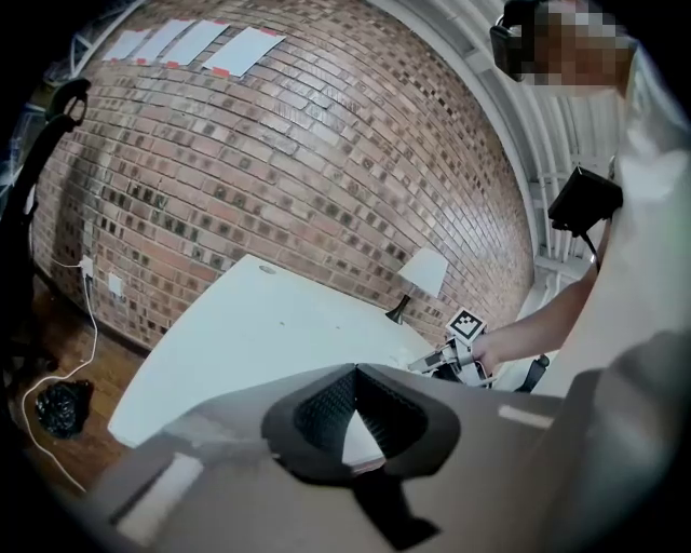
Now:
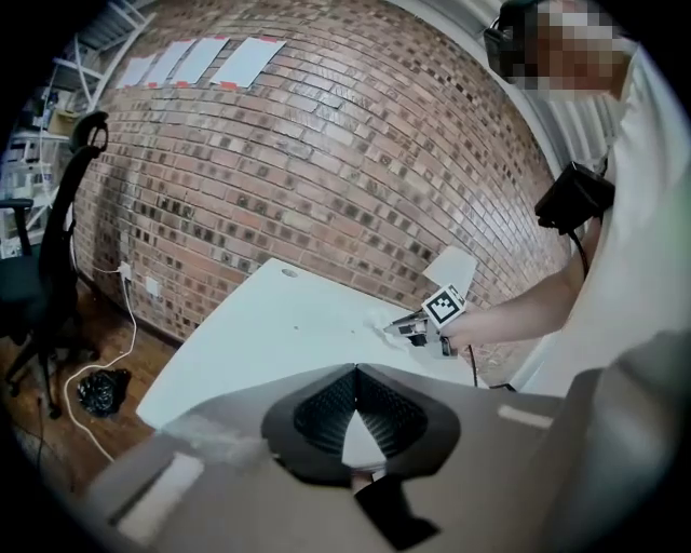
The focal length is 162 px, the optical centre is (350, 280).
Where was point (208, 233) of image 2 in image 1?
[180, 226]
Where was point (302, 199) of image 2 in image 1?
[284, 194]
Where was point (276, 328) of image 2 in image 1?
[263, 324]
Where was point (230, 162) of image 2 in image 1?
[212, 151]
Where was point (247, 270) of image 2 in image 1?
[220, 267]
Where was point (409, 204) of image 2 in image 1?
[387, 207]
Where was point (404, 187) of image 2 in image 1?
[383, 190]
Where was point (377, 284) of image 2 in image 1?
[354, 283]
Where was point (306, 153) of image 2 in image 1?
[291, 149]
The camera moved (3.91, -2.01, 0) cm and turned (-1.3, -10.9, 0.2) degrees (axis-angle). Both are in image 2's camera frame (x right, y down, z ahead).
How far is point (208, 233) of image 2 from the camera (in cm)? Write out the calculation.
Match in image 1: (180, 226)
Lens distortion: too large to triangulate
Estimated depth ≈ 52.1 cm
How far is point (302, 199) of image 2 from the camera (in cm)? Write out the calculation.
Match in image 1: (284, 194)
Lens distortion: too large to triangulate
Estimated depth ≈ 55.4 cm
